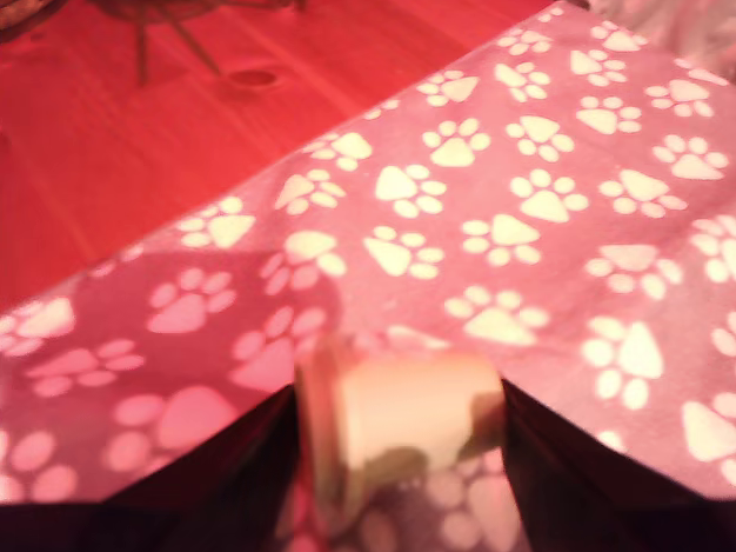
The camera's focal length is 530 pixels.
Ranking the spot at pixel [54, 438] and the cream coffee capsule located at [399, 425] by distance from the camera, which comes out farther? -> The spot at pixel [54, 438].
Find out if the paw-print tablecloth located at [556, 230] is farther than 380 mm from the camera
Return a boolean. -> False
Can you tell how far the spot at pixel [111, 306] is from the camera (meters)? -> 0.195 m.
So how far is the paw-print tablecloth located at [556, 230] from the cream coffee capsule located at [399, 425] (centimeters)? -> 14.8 cm.
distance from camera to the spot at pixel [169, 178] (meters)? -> 0.240 m.
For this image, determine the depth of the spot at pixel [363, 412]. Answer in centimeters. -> 10.1 cm.
